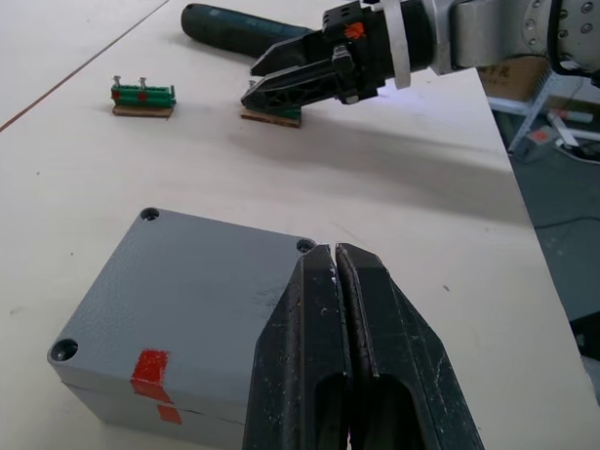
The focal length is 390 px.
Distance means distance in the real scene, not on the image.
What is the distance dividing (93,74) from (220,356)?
311mm

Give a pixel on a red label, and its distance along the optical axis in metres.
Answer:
(149, 363), 0.117 metres

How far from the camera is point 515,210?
28.1 centimetres

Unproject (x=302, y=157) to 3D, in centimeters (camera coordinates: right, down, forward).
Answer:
(0.2, -5.0, 28.7)

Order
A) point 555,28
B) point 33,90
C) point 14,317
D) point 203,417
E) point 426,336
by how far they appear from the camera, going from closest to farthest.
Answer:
point 426,336 → point 203,417 → point 14,317 → point 555,28 → point 33,90

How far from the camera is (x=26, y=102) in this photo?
0.948ft

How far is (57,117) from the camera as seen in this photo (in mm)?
283

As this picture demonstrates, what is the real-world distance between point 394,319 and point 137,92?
11.48 inches

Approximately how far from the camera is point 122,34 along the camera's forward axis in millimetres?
391

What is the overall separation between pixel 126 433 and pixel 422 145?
286 mm

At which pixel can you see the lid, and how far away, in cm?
(194, 275), 14.1 cm

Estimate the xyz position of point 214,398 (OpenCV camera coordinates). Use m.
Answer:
(-0.026, 0.052, 0.114)

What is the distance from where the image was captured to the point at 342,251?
0.281 ft

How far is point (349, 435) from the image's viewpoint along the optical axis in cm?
6.5

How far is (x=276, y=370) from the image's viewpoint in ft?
0.198

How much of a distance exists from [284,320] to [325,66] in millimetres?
231

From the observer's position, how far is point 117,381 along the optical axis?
4.52 inches

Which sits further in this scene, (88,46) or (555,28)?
(88,46)

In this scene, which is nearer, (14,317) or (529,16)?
(14,317)
